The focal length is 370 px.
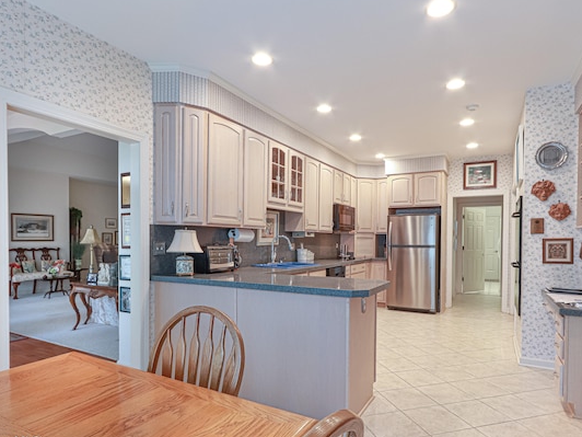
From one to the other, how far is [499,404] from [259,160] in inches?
113

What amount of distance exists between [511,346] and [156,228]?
12.5ft

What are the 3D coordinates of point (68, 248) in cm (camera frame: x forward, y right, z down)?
(822, -489, 65)

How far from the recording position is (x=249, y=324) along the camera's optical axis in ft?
8.43

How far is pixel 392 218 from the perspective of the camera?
19.8 ft

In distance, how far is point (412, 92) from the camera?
3.40 m

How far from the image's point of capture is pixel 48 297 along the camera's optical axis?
6.99m

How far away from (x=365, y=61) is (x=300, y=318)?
1931mm

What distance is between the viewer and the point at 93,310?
4728 mm

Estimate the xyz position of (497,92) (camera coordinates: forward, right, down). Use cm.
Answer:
(341, 187, -114)

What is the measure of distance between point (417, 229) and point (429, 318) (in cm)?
134

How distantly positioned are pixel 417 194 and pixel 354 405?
4.31m

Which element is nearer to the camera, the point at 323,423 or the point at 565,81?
the point at 323,423

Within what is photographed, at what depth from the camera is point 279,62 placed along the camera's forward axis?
9.47 ft

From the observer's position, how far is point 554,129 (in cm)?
327

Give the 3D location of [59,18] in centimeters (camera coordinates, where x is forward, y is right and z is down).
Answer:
(233, -142, -123)

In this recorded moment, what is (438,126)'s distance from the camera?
4.44 m

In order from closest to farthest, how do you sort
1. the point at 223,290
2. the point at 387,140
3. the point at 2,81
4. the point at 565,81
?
1. the point at 2,81
2. the point at 223,290
3. the point at 565,81
4. the point at 387,140

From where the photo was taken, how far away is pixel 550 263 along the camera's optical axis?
3243mm

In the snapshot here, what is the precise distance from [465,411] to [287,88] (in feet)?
9.46

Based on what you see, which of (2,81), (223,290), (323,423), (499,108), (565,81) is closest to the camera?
(323,423)

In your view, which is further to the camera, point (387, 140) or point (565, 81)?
point (387, 140)

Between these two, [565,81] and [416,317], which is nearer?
[565,81]
